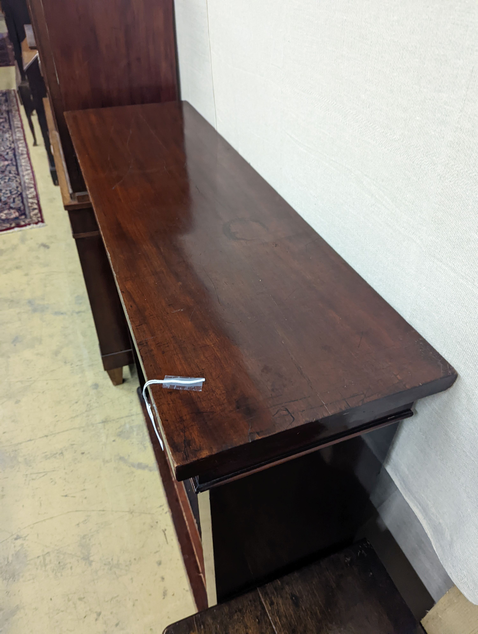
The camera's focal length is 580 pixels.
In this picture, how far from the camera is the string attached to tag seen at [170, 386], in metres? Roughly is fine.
approximately 0.99 m
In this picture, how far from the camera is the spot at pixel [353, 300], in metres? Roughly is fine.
approximately 1.18 m
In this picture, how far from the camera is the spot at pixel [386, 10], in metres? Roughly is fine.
approximately 1.01 m
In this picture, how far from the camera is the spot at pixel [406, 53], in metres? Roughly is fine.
approximately 0.99 m
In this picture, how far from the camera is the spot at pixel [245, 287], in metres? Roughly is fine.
approximately 1.20 m
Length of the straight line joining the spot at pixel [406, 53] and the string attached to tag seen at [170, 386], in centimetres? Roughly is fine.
approximately 69 cm
